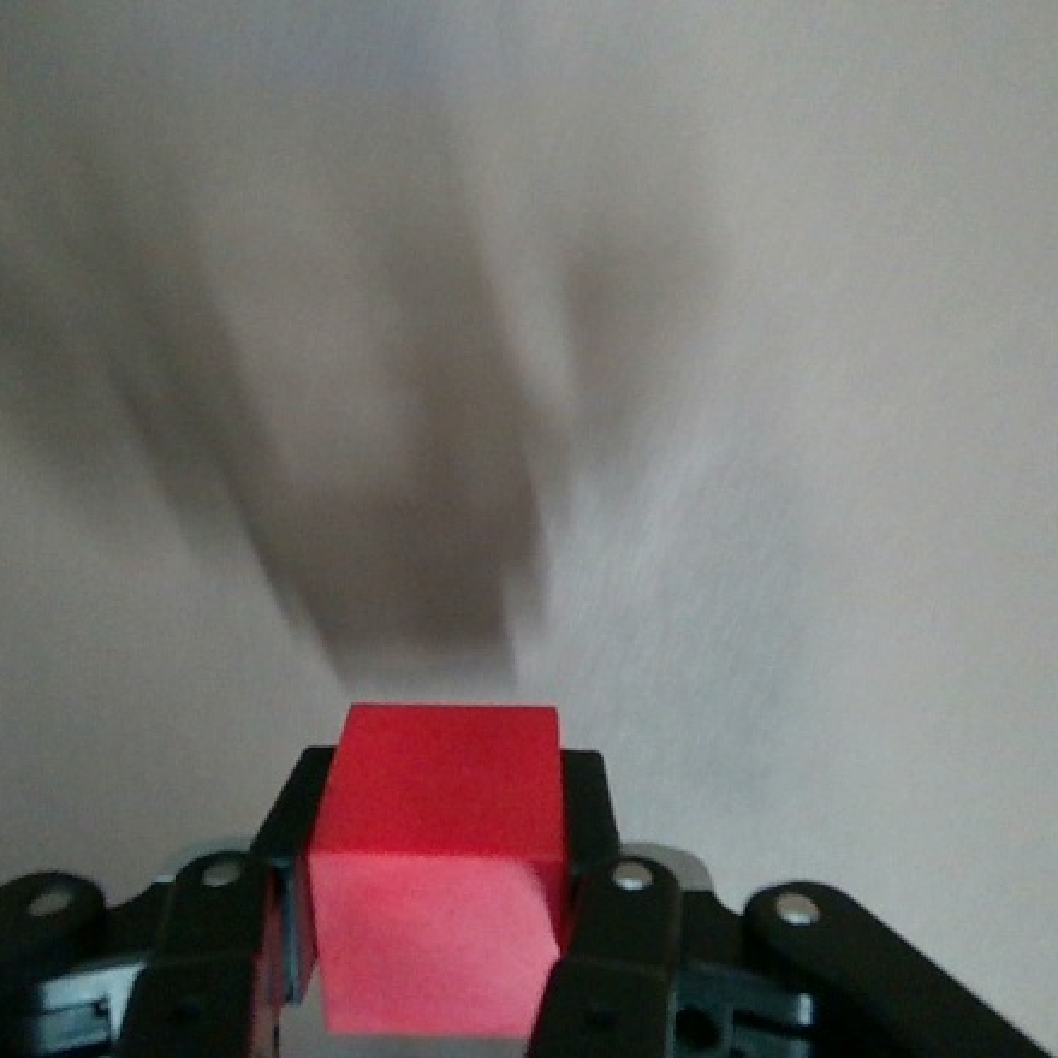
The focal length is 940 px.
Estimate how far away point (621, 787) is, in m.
0.207
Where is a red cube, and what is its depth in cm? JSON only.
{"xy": [441, 828], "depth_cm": 12.6}
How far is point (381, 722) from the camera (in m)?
0.149
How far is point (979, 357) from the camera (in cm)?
16.4
